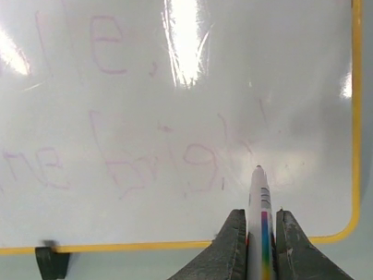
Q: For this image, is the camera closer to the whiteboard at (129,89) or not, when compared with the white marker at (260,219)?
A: No.
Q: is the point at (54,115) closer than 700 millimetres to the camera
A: Yes.
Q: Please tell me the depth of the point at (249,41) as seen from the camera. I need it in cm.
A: 26.8 centimetres.
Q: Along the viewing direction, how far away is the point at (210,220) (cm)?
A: 31.9 centimetres.
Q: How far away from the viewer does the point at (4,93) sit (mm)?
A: 324 millimetres.
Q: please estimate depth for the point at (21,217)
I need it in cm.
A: 35.9 centimetres.
